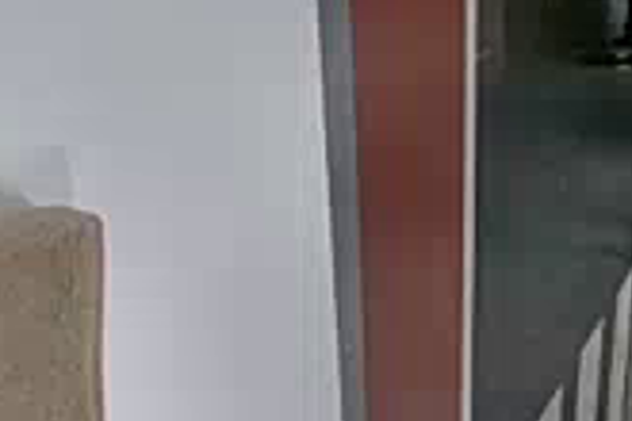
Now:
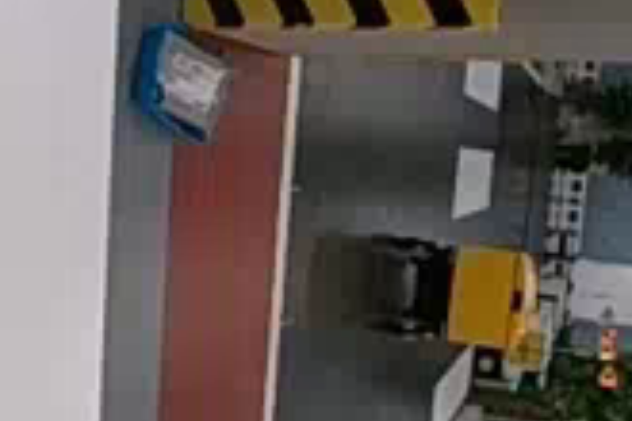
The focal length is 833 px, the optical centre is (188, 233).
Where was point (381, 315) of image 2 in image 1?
[587, 49]
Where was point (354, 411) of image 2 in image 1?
[562, 151]
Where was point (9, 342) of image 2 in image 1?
out of view
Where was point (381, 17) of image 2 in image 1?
out of view
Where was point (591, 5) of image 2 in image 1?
out of view
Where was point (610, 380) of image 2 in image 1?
out of view
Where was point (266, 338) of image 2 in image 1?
[461, 74]
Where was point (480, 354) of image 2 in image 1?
out of view
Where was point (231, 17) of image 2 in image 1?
out of view
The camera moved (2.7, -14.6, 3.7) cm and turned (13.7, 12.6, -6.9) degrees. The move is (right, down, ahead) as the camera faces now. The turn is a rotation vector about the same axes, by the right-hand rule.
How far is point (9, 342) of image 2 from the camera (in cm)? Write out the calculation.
Match in image 1: out of view, so can't triangulate
Depth by eye ≈ 43.2 cm
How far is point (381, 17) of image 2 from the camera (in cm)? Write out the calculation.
Match in image 1: out of view, so can't triangulate
Depth by eye ≈ 199.1 cm
